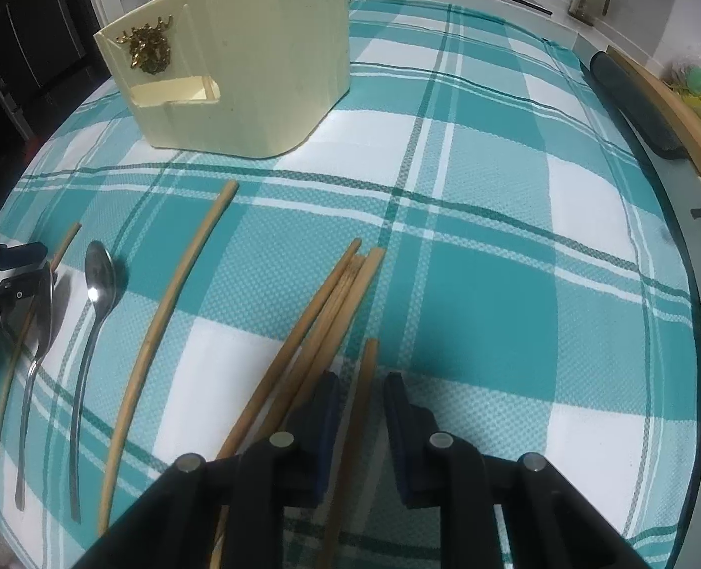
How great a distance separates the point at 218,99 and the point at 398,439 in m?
0.19

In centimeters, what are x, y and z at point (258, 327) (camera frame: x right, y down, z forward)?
(-4.2, 1.9, 13.5)

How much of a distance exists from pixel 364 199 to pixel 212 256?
8.8cm

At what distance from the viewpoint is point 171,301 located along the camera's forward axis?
140mm

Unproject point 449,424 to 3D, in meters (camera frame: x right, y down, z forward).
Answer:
(0.041, 0.058, 0.113)

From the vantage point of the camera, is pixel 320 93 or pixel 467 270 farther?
pixel 320 93

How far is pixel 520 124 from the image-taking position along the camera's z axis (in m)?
0.20

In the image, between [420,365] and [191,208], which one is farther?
[191,208]

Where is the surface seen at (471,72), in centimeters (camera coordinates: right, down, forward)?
(12.0, -21.6, 23.8)

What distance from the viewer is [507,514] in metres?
0.06

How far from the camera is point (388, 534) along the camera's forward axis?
94 millimetres

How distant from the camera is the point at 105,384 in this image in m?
0.12

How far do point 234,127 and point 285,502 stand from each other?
18.9 cm

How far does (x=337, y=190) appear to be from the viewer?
0.17 metres

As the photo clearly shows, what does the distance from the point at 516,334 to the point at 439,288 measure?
4.4 centimetres

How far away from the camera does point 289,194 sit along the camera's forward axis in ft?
0.55

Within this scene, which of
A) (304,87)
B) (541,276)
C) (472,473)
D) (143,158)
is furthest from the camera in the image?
(143,158)

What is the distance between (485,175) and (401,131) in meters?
0.06

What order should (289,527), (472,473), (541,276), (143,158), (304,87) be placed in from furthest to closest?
1. (143,158)
2. (304,87)
3. (541,276)
4. (289,527)
5. (472,473)

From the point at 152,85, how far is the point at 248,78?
0.09 metres

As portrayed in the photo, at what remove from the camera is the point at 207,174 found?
0.592 ft

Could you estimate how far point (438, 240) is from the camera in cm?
15.1

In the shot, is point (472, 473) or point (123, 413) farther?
point (123, 413)
